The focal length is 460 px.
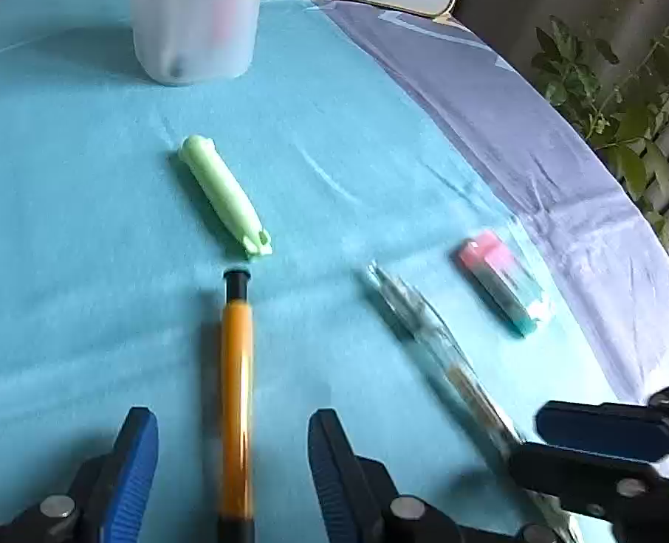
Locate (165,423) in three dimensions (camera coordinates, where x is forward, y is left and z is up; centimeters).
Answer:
(12.5, 5.0, -4.6)

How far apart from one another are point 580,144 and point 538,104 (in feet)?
0.149

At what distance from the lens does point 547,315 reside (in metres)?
0.190

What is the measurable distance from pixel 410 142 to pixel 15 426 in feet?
0.731

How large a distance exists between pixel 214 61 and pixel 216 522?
0.712 ft

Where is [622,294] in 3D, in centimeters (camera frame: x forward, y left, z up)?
(21.9, -16.5, -0.9)

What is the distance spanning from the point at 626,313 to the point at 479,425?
129 millimetres

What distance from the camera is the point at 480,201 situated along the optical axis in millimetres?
221

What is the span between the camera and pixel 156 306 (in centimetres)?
14.6

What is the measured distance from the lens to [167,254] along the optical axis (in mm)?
159

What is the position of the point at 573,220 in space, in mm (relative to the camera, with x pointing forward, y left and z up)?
(237, -140, 31)

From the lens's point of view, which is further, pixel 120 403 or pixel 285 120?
pixel 285 120

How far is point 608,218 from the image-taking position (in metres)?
0.254

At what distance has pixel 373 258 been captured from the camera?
0.597ft

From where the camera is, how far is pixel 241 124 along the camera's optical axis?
213mm

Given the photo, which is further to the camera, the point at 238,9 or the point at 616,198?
the point at 616,198

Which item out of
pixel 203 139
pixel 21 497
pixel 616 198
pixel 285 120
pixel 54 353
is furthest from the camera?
pixel 616 198

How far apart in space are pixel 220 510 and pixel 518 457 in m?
0.097

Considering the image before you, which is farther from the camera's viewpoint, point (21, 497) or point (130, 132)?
point (130, 132)

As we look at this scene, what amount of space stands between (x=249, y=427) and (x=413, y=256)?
0.099 meters

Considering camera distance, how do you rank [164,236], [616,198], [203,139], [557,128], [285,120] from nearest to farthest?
[164,236]
[203,139]
[285,120]
[616,198]
[557,128]

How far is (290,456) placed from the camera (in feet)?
0.429

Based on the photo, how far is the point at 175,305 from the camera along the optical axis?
0.149 m
